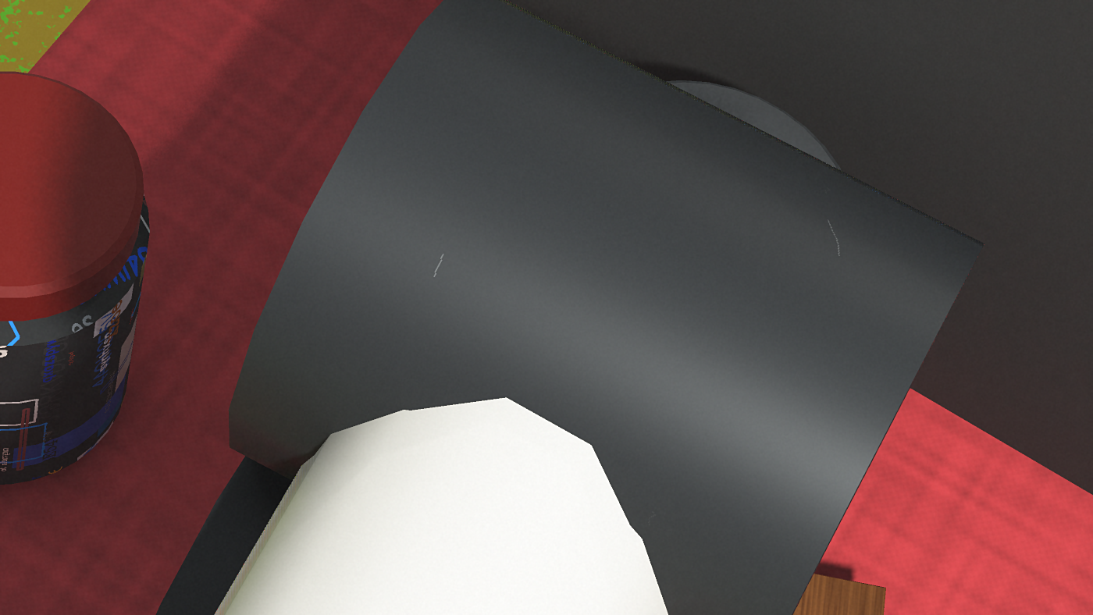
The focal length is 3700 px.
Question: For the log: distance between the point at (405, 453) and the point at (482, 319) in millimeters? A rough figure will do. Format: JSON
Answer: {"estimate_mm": 27}

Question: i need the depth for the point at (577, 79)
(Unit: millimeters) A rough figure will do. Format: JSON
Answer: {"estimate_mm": 656}

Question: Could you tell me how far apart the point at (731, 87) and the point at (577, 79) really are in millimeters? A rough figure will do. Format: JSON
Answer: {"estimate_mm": 319}

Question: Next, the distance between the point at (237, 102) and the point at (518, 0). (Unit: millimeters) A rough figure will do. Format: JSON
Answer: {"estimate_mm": 96}

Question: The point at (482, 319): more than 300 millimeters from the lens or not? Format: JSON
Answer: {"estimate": true}

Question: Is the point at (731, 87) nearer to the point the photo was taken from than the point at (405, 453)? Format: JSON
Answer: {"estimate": false}

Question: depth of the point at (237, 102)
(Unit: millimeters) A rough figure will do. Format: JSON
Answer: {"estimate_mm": 1040}

